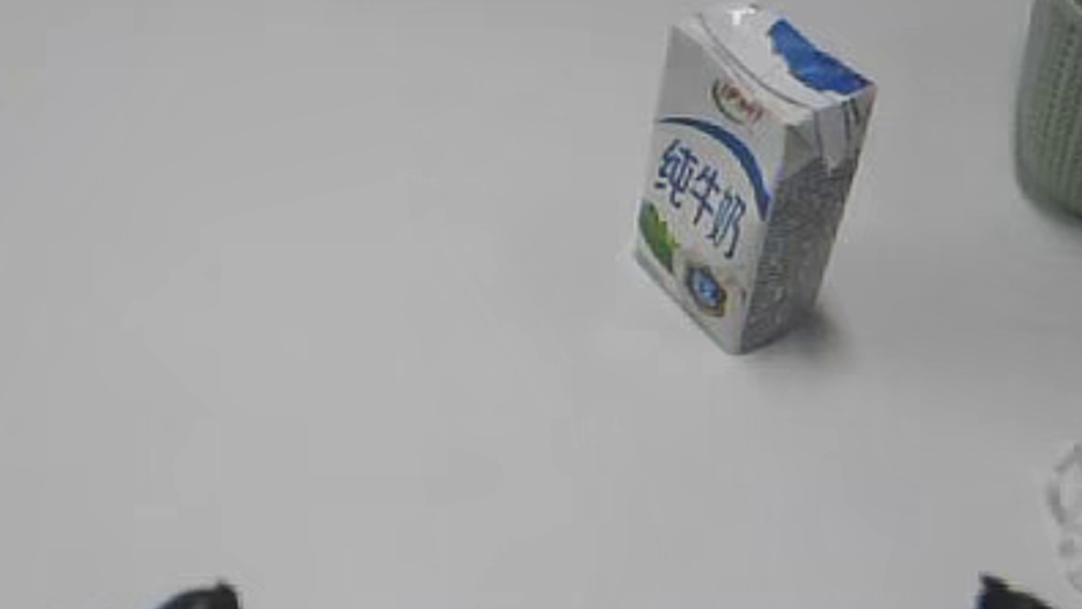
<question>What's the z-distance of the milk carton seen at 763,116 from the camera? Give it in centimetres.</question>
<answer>41.2 cm.</answer>
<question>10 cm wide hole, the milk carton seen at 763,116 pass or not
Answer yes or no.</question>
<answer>Yes.</answer>
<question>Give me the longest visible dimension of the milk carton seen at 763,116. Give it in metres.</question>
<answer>0.108 m.</answer>
